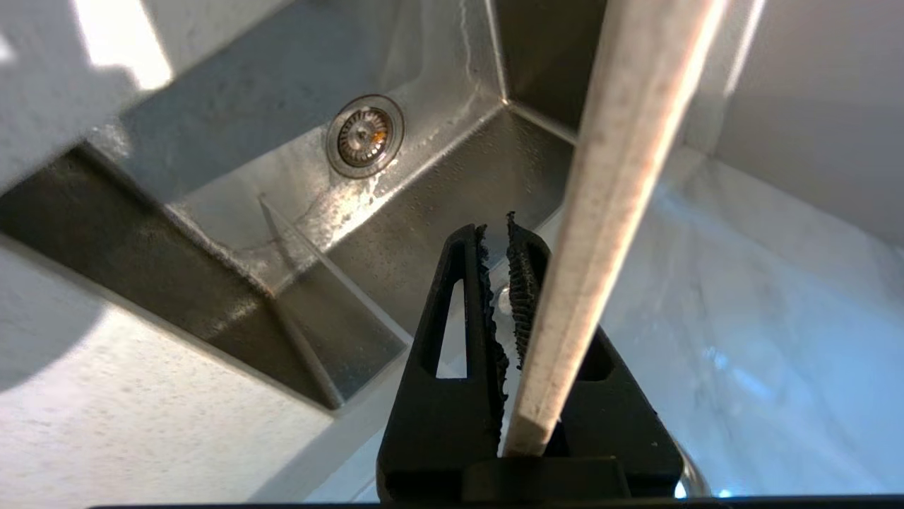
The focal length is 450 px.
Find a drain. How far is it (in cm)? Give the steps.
Position in the image: (365, 133)
Edge pixels: (345, 175), (384, 97)
Span in pixels = √((384 − 345)² + (175 − 97)²) = 87 px
Actual span ≈ 11.5 cm
Depth = focal length × actual span ÷ span in pixels = 450 × 11.5 ÷ 87 = 59.5 cm
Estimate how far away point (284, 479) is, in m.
0.520
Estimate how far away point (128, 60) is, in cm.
19.3
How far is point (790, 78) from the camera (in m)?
0.565
